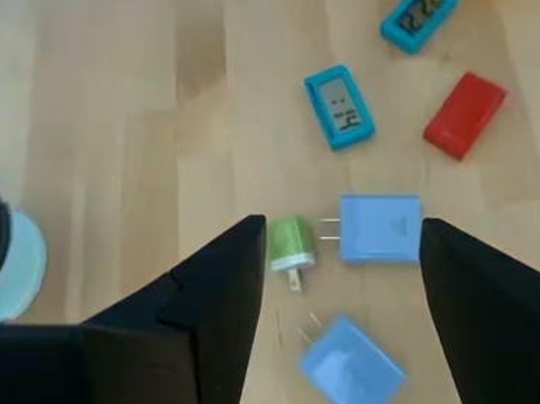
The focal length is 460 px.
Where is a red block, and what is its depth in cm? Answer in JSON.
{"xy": [467, 110], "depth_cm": 34.3}
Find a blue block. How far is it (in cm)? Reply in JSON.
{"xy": [419, 14], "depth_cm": 38.0}
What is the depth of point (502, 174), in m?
0.34
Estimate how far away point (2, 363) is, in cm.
3.6
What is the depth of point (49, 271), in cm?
37.0
